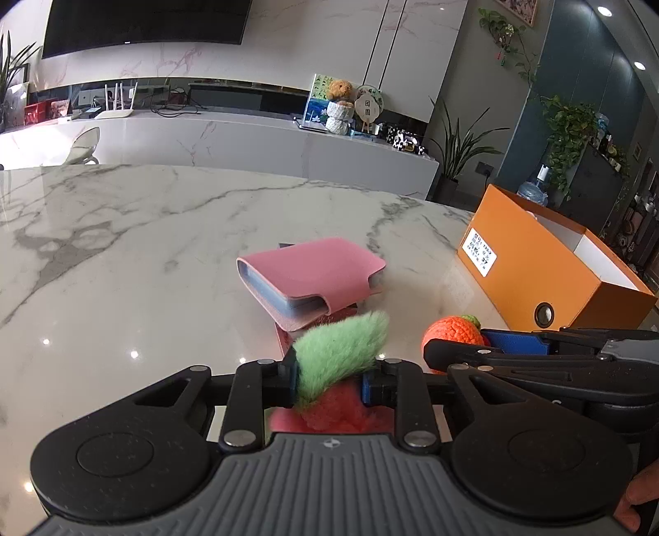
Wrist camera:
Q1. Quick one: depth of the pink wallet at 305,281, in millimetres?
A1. 215 millimetres

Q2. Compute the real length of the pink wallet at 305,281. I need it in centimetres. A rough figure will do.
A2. 10 centimetres

